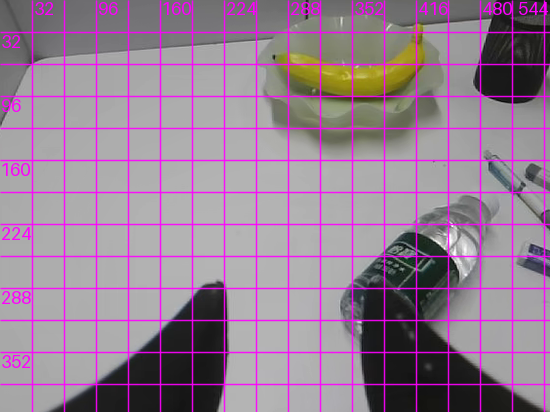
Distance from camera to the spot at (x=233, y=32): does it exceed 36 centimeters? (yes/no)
yes
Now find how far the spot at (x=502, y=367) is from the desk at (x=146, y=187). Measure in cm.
35.7 centimeters
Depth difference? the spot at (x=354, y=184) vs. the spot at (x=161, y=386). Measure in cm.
41.1 centimeters
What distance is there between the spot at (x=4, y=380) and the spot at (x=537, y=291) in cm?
42.0 centimeters
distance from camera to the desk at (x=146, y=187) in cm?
49.5 centimeters
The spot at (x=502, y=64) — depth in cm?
54.8 centimeters
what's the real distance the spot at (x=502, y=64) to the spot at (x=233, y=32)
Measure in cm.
35.9 centimeters
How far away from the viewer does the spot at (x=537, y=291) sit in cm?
39.7 centimeters
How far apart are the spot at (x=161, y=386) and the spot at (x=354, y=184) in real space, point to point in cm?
42.6 centimeters
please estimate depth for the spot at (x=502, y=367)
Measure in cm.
35.6 centimeters
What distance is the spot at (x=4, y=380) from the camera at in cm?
36.4 centimeters
